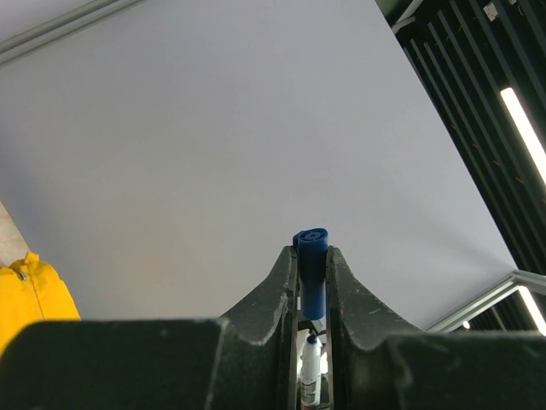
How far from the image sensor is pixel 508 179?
2.48 metres

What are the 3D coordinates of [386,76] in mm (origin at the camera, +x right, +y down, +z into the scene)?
(277, -314, 875)

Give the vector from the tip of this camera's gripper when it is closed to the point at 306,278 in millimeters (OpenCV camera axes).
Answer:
(-3, 9, -4)

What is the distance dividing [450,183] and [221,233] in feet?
1.88

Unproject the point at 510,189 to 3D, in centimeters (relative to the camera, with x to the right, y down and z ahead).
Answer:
(175.2, -11.7, 253.6)

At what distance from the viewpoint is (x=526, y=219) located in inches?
100.51

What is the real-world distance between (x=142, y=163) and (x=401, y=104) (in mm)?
626

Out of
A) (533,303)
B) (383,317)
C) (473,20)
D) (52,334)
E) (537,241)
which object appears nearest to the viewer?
(52,334)

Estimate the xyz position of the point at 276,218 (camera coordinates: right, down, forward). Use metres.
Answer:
(0.011, 0.031, 0.869)

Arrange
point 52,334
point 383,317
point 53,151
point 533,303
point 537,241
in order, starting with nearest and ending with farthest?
point 52,334 < point 383,317 < point 53,151 < point 537,241 < point 533,303

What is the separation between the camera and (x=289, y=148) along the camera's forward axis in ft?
2.85

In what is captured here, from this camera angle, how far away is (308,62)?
2.860ft

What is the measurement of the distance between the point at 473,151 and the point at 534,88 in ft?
2.83

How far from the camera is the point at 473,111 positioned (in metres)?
2.53

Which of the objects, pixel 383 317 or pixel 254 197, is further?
pixel 254 197

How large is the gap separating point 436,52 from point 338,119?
7.348 feet

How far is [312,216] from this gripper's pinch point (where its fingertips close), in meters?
0.73

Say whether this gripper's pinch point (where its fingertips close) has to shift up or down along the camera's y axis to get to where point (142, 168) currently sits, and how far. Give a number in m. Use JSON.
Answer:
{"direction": "up", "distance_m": 0.101}

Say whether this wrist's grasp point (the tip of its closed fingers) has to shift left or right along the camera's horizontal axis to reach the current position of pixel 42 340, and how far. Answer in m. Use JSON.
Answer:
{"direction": "left", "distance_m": 0.037}

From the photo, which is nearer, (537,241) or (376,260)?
(376,260)

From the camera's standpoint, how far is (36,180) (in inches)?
33.85

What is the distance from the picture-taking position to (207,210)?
2.843ft

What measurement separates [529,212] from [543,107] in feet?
2.74

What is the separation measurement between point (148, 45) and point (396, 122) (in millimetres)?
603

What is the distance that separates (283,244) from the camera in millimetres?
869

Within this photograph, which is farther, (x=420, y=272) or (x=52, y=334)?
(x=420, y=272)

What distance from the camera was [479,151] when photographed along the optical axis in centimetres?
268.6
